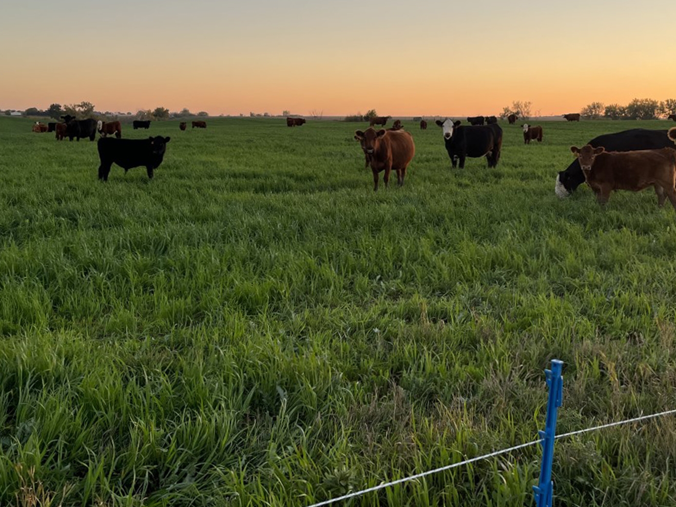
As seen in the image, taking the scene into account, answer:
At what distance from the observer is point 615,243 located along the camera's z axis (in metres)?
6.14

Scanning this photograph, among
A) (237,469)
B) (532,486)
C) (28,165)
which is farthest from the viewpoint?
(28,165)

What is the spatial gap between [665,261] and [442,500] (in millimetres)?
4663

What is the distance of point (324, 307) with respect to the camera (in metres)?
4.22

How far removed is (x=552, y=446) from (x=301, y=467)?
107 centimetres

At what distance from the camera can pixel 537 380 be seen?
9.93 feet

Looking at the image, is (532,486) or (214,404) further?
(214,404)

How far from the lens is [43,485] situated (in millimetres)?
2048

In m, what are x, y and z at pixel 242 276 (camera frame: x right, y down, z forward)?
(-0.91, 0.22, 4.90)

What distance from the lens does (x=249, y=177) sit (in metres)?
12.9

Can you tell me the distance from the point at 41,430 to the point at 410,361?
1991 millimetres

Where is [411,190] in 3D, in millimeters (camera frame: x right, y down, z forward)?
(1533, -1309, 10579)

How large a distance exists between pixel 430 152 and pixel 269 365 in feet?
61.6

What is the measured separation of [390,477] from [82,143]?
28.8 meters

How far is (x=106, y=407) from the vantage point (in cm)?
260

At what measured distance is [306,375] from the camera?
9.75ft

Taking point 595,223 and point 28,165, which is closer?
point 595,223

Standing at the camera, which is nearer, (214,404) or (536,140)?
(214,404)

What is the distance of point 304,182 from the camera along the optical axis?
12190 millimetres

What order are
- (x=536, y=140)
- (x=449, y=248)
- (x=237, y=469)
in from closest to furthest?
(x=237, y=469) < (x=449, y=248) < (x=536, y=140)

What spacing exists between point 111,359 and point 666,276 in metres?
4.86

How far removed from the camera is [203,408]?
2.58m

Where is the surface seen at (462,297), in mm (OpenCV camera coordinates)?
(1083, 383, 4392)
